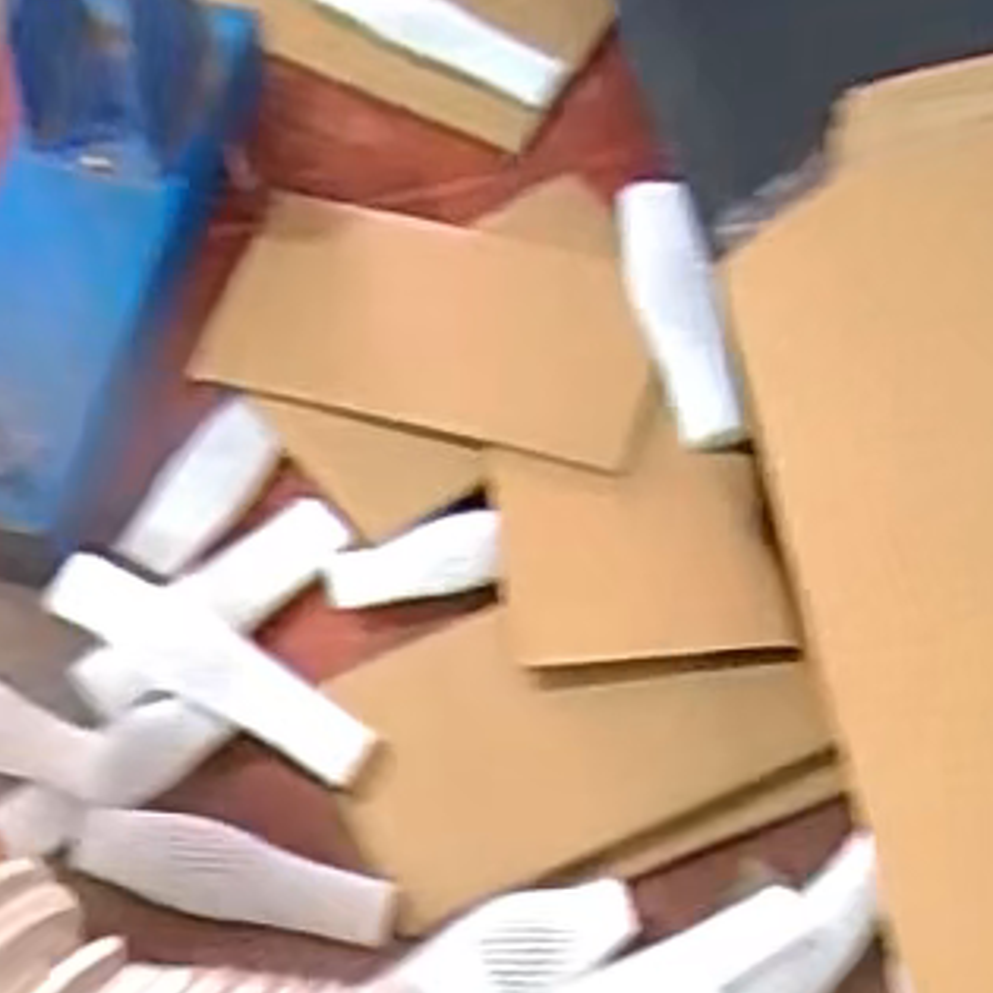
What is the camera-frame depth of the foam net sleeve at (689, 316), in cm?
54.3
